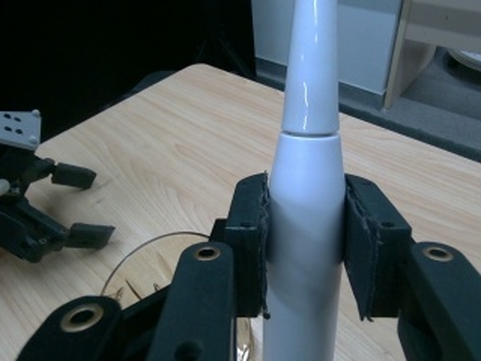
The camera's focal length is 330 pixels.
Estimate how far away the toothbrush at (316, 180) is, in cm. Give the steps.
Physical span ≈ 2.1 cm
Edge pixels: (269, 179), (344, 182)
Span in pixels = √((344 - 269)² + (182 - 179)²) = 75 px
Distance = focal length · physical span / span in pixels = 330 · 2.1 / 75 = 9.2 cm
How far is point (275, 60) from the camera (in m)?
1.62
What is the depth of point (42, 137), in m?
1.35
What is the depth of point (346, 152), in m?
0.40
